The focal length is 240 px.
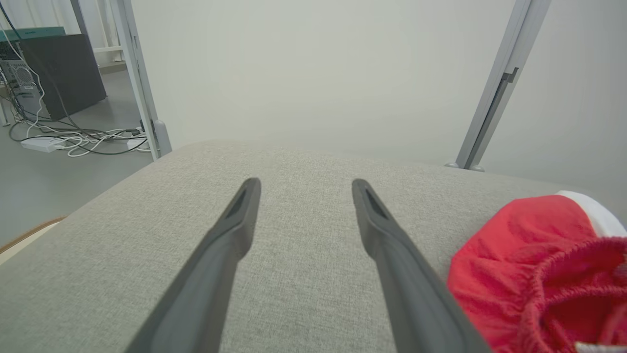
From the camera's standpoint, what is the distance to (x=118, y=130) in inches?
51.49

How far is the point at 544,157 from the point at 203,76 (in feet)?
3.274

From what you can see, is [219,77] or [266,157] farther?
[219,77]

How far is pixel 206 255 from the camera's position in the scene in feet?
0.233

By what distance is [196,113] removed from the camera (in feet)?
2.620

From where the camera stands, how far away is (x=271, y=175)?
34.8cm

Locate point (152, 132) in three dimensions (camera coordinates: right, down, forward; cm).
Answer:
(-65.5, -15.1, 96.5)

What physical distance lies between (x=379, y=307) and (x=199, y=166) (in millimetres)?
314

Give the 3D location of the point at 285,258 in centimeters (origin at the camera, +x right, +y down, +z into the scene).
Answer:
(-2.6, 8.2, 22.2)

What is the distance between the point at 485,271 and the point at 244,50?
71.0cm

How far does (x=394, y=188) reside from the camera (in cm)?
33.1

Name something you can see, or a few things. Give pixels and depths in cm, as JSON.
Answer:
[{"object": "garment", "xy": [529, 255], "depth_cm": 18.1}]

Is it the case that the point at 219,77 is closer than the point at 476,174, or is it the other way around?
the point at 476,174

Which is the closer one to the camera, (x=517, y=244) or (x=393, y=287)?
(x=393, y=287)

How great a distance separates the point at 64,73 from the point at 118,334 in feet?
6.480

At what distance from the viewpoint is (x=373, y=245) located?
0.264ft

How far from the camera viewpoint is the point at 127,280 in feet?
0.643

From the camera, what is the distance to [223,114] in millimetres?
777
